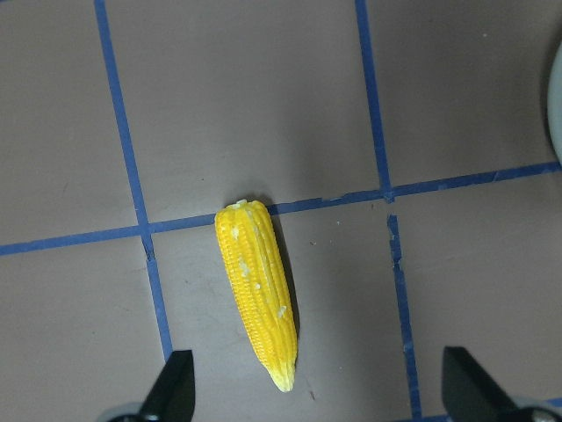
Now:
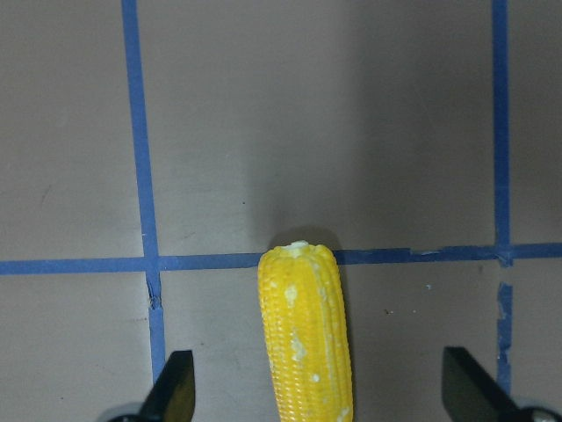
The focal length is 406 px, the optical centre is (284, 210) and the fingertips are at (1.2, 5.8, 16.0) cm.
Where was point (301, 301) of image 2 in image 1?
[242, 237]
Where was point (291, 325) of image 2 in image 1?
[238, 253]
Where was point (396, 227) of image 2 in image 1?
[310, 184]
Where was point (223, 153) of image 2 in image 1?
[184, 146]
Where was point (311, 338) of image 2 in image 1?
[251, 260]
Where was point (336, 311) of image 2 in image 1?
[268, 242]
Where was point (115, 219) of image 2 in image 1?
[115, 201]
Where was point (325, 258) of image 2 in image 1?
[257, 208]
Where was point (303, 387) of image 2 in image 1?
[251, 293]
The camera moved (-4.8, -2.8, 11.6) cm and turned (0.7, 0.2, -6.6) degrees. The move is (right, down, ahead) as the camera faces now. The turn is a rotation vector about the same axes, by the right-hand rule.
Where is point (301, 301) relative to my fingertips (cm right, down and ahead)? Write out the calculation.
Match in image 1: (242, 237)
Lens distortion: small
Corrected for the turn = (242, 237) rotated by (-0.7, -0.2, 6.6) degrees = (237, 237)
Parallax in x = 237 - 301 = -64 px
Pixels from centre = 237 - 284 = -47 px
Depth = (focal length * move right - pixels from centre * move ahead) / parallax = (406 * (-4.8) - (-47) * 11.6) / (-64) = (-1948.8 - (-545.2)) / (-64) = -1403.6 / (-64) = 21.9 cm
Right of the camera = (x - centre x) * depth / focal length = (301 - 284) * 21.9 / 406 = 0.9 cm
Down from the camera = (y - centre y) * depth / focal length = (301 - 210) * 21.9 / 406 = 4.9 cm
Offset = (right, down, depth) - fingertips = (0.9, 4.9, 21.9) - (1.2, 5.8, 16.0) = (-0.3, -0.9, 5.9) cm
Is that point where the fingertips would close? no
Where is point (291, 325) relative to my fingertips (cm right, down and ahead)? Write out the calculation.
Match in image 1: (238, 253)
Lens distortion: small
Corrected for the turn = (238, 253) rotated by (-0.7, -0.2, 6.6) degrees = (232, 252)
Parallax in y = 252 - 325 = -73 px
Pixels from centre = 252 - 210 = 42 px
Depth = (focal length * move down - pixels from centre * move ahead) / parallax = (406 * (-2.8) - 42 * 11.6) / (-73) = (-1136.8 - 487.2) / (-73) = -1624 / (-73) = 22.2 cm
Right of the camera = (x - centre x) * depth / focal length = (291 - 284) * 22.2 / 406 = 0.4 cm
Down from the camera = (y - centre y) * depth / focal length = (325 - 210) * 22.2 / 406 = 6.3 cm
Offset = (right, down, depth) - fingertips = (0.4, 6.3, 22.2) - (1.2, 5.8, 16.0) = (-0.8, 0.5, 6.2) cm
Is that point where the fingertips would close? no
